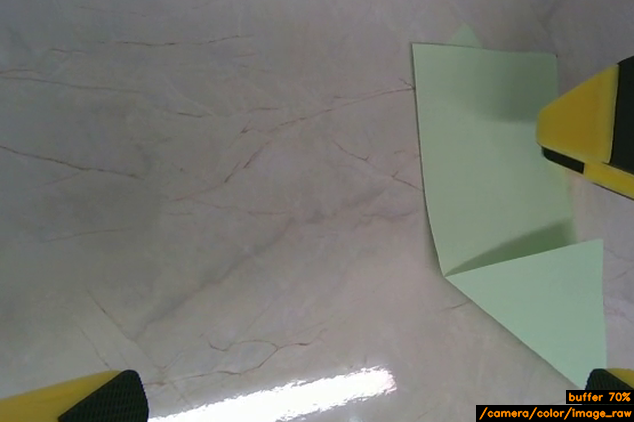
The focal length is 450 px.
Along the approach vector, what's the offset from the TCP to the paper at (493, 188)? Moving straight along its axis, the tool tip reaches the level of the paper at (493, 188) after 5.2 in.
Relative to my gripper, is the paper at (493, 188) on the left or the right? Relative to my fingers, the paper at (493, 188) is on my right.
